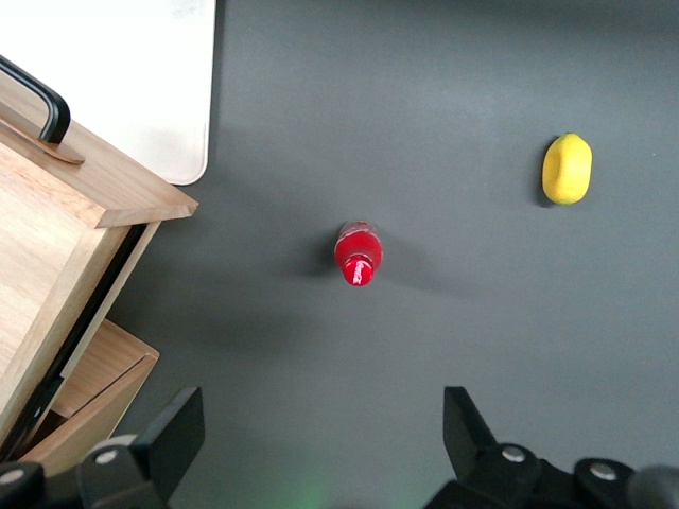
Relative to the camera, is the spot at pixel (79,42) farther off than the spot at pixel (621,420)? no
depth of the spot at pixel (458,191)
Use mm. 540 millimeters
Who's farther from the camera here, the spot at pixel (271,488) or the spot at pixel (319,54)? the spot at pixel (271,488)
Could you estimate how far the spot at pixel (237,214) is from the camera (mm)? 555 millimeters
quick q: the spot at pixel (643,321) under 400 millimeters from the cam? no
